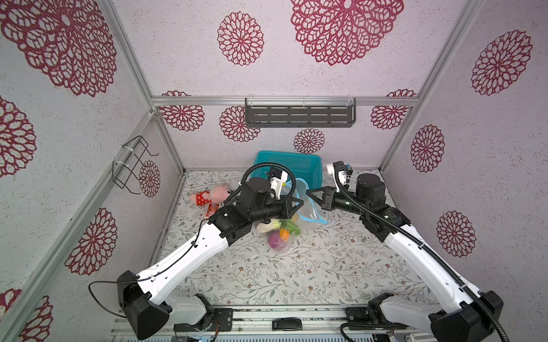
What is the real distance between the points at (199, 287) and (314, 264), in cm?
46.6
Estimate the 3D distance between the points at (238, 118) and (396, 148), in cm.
84.5
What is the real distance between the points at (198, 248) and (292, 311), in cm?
51.8
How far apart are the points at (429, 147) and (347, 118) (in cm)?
37.2
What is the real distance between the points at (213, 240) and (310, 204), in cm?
34.6
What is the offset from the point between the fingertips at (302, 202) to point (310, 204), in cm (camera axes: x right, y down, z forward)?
3.1, 0.8, 2.2
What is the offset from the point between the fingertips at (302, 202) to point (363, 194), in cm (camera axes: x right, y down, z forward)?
14.4, -2.8, -11.5
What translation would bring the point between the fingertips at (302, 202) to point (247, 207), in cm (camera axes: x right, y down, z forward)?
-15.3, 0.2, -16.2
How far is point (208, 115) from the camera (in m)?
1.02
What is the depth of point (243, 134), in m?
1.10
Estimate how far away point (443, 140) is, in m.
0.85
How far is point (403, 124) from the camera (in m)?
1.04
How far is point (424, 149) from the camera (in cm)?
95.4
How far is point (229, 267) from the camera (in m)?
0.88
